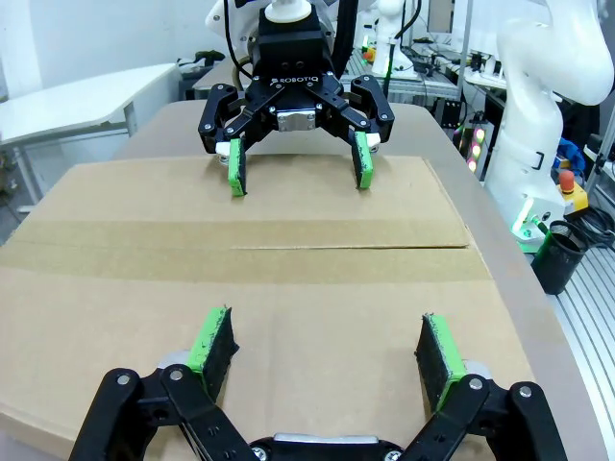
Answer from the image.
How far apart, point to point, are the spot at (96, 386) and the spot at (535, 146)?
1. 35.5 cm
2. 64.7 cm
2

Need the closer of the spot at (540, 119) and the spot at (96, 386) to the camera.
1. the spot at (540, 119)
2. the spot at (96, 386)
2

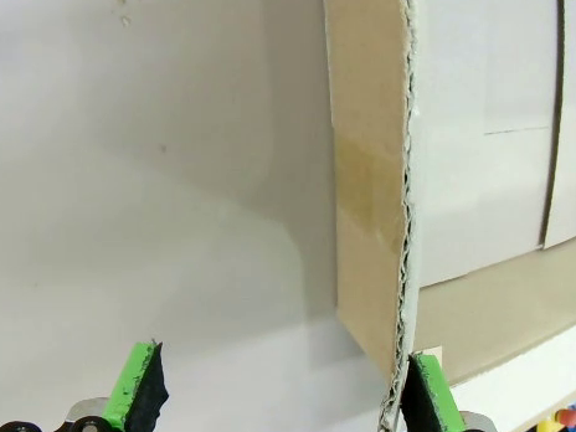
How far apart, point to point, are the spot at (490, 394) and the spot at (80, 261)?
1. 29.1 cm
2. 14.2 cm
1

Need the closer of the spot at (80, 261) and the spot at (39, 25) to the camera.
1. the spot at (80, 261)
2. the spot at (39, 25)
2

